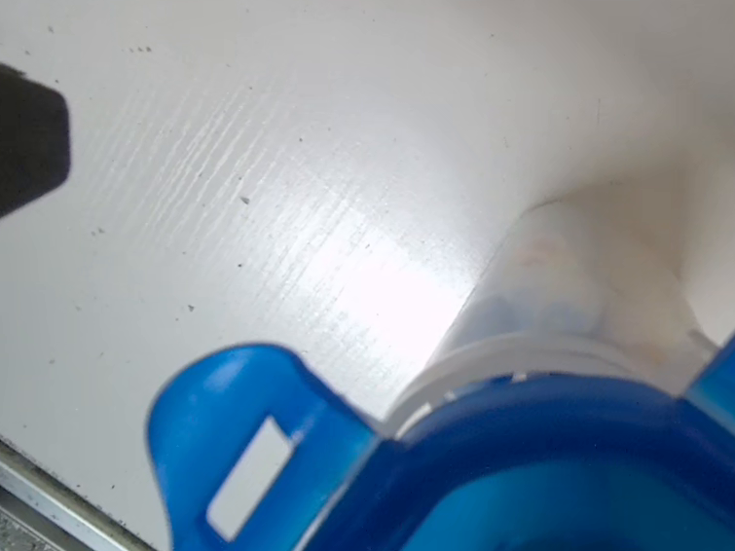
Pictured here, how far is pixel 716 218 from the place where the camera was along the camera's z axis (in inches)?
7.84

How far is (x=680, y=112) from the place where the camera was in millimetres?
195

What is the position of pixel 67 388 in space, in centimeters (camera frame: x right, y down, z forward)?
(-10.3, 3.8, 28.4)

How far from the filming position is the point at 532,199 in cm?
21.7

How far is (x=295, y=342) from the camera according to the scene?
0.254m

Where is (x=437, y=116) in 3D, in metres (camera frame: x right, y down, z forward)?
(0.025, -0.050, 0.219)

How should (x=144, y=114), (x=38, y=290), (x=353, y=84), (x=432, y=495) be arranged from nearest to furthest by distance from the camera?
(x=432, y=495)
(x=353, y=84)
(x=144, y=114)
(x=38, y=290)

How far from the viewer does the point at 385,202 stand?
0.231 metres

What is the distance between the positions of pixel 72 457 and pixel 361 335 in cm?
12.2

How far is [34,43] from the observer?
0.827 ft

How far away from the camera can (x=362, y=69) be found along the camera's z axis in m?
0.222

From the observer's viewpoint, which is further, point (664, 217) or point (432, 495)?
point (664, 217)

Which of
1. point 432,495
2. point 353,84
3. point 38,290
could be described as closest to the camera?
point 432,495

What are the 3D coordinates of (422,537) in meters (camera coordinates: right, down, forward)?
(0.007, 0.029, 0.079)

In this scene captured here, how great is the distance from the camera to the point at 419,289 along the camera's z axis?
23.6 centimetres

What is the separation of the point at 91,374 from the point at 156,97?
0.099m

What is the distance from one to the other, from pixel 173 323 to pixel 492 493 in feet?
0.673

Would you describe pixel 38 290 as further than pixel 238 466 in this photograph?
Yes

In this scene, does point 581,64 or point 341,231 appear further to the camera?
point 341,231

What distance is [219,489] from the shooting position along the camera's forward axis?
0.301 ft

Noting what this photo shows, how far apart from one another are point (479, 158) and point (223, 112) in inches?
3.39

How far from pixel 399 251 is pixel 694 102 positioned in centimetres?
11.1

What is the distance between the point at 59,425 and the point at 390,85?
17.5 cm
